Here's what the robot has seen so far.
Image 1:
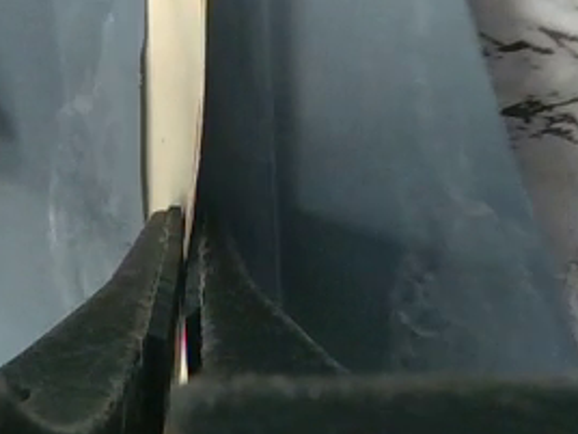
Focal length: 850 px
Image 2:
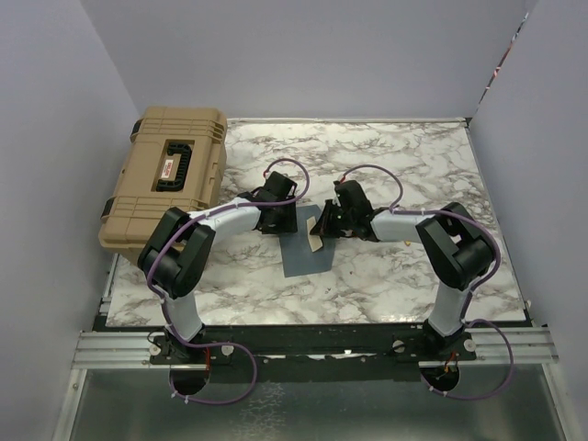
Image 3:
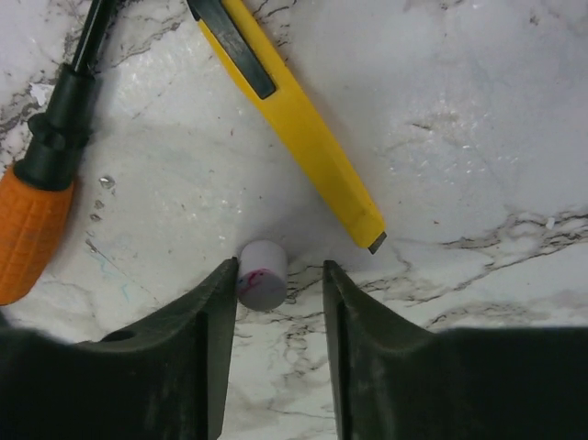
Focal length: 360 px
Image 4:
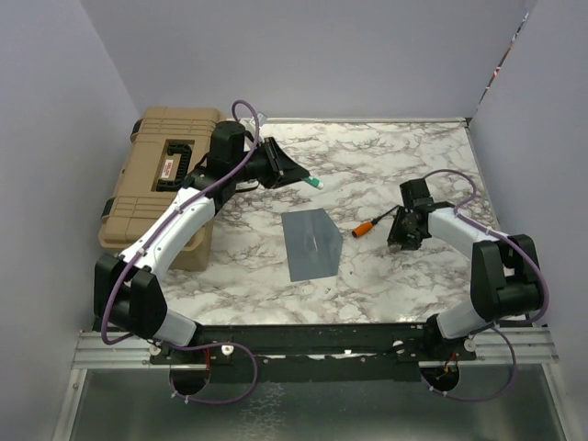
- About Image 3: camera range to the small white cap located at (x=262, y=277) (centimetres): 13.5
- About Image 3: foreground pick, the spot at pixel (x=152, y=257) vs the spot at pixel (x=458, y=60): spot at pixel (x=458, y=60)
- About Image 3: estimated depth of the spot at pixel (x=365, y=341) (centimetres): 6.8
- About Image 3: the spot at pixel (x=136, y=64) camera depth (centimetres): 11.9
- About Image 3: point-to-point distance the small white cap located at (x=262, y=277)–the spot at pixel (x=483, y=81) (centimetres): 9.9
